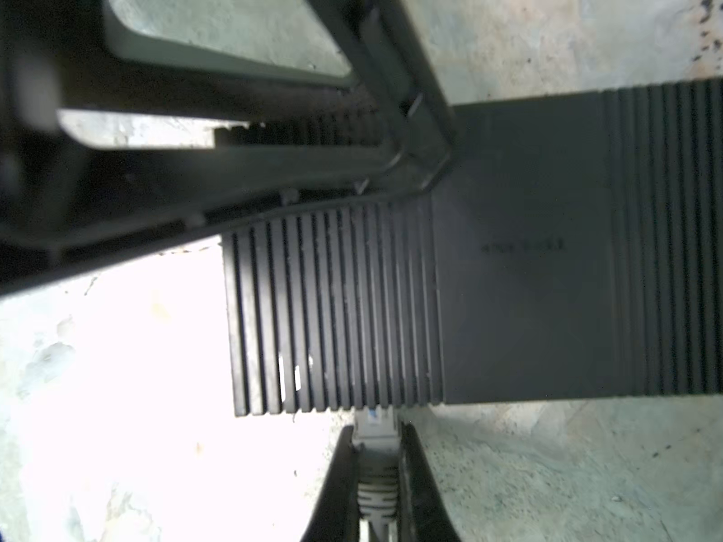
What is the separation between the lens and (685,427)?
8.8cm

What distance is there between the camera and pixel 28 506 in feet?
0.379

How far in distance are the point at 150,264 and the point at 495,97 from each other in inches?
4.82

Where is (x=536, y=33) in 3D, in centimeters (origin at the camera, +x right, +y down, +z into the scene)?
(5.3, -6.8, 8.9)

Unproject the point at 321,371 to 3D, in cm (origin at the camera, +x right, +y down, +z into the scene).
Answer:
(-0.9, 2.3, 7.5)

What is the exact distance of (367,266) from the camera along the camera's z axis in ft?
0.242

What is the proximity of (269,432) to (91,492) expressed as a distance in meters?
0.067

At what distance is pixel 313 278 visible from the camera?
0.073 metres

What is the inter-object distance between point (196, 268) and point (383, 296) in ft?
0.222

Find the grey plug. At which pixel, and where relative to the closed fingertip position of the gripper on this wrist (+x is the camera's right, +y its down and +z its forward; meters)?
[374, 422], offset (0.000, -0.011, -0.012)

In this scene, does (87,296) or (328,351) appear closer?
(328,351)

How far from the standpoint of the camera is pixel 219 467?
106mm

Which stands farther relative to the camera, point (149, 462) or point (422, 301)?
point (149, 462)

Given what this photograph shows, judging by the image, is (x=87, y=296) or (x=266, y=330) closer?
(x=266, y=330)

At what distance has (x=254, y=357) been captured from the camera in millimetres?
76

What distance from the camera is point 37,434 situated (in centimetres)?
11.4

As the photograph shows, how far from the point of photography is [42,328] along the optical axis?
112 mm

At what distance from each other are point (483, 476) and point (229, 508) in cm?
8.5
